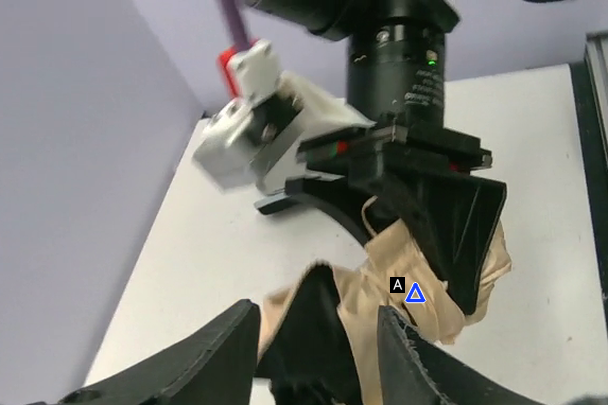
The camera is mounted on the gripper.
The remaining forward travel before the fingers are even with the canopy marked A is 62 millimetres.
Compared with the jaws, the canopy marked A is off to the right.
